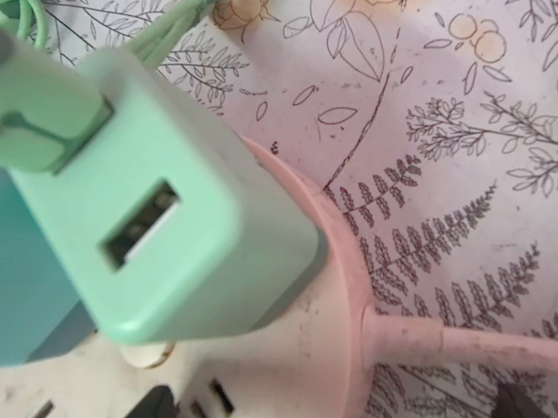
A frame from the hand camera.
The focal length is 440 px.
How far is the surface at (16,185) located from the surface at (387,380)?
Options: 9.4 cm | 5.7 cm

9.4 cm

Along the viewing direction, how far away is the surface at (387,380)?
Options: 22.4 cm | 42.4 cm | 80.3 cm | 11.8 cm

11.8 cm

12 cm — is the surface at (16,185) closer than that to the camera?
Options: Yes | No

Yes

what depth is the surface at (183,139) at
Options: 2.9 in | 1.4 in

2.9 in

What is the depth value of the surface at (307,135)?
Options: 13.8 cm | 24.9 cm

13.8 cm

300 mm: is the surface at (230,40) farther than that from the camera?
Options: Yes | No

No

